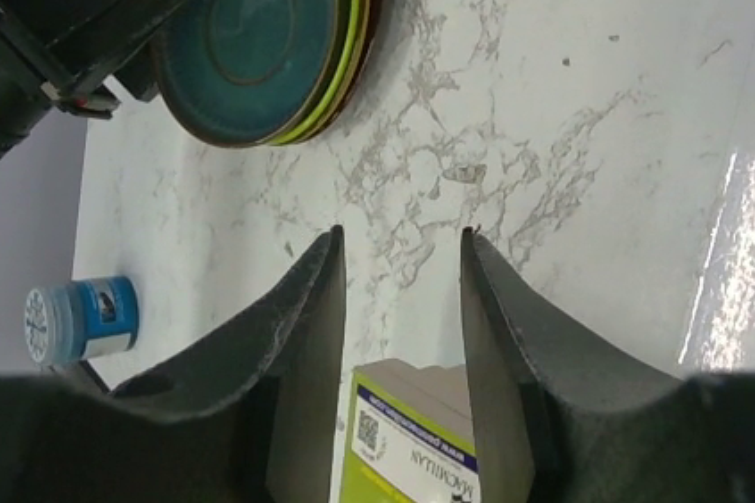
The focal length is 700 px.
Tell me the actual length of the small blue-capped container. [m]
0.086
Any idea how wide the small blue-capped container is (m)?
0.061
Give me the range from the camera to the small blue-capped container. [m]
0.543
